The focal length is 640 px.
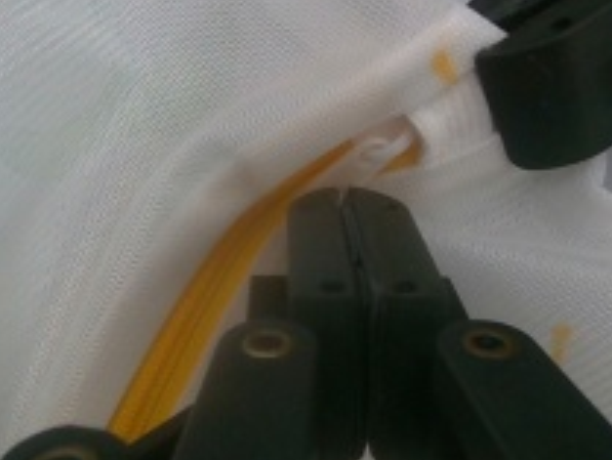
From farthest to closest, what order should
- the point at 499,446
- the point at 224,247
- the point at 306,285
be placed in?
the point at 224,247 > the point at 306,285 > the point at 499,446

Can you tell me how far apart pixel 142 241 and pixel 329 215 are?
3.7cm

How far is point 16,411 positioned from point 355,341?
0.054 metres

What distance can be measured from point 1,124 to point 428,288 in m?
0.086

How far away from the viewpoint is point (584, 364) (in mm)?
120

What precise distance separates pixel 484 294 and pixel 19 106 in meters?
0.100

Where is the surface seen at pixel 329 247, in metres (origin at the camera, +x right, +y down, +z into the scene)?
(0.003, 0.003, 0.094)

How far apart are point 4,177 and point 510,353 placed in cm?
9.0

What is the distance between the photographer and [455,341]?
7.2 centimetres

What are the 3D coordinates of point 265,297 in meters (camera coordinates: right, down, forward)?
(-0.006, 0.009, 0.090)

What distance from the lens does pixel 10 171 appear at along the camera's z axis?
0.113 meters

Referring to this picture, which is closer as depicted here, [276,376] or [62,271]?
[276,376]

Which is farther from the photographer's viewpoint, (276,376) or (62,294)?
(62,294)

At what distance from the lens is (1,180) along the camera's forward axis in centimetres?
11.1

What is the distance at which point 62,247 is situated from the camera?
11.0 cm

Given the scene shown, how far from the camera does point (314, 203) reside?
4.55 inches

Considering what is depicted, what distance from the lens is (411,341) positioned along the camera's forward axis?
7.8 cm

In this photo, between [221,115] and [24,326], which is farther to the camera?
[221,115]

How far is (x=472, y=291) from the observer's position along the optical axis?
132 millimetres

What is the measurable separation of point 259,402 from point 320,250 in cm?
3.3

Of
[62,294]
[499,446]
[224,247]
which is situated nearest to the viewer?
[499,446]

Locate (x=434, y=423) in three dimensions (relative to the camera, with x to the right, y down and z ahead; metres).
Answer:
(0.015, 0.023, 0.076)

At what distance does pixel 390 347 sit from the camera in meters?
0.078
